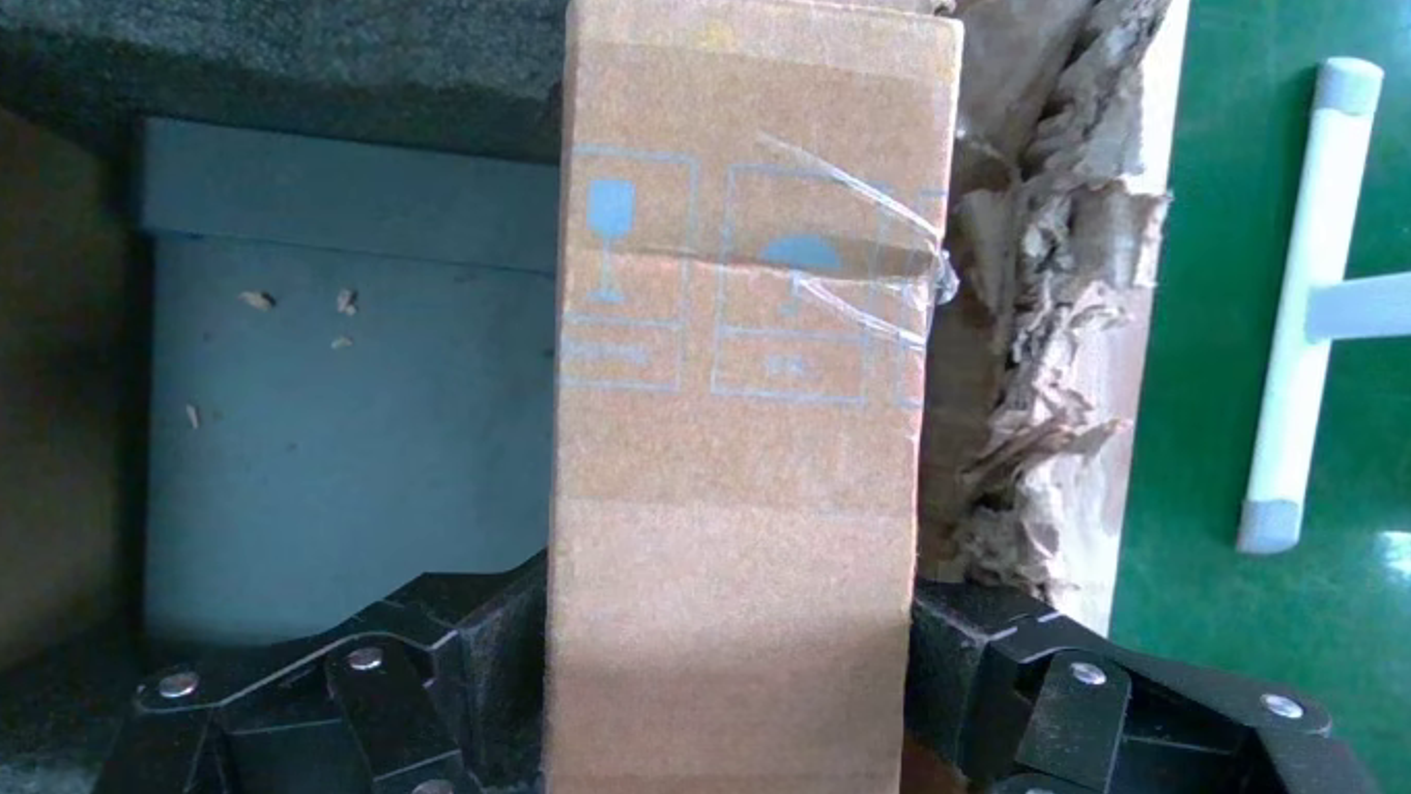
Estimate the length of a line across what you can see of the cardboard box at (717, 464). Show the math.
Actual span ≈ 4.9 cm
Edge pixels: (557, 460), (913, 470)
Span in the image = √((913 - 557)² + (470 - 460)²) = 356 px
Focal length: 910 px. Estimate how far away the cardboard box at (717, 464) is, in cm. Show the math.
Depth = focal length · actual span / span in the image = 910 · 4.9 / 356 = 12.5 cm
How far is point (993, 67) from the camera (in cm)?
14.3
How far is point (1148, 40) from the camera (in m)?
0.125
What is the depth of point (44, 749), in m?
0.287
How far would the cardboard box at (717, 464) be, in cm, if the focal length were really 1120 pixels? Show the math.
Depth = focal length · actual span / span in the image = 1120 · 4.9 / 356 = 15.4 cm
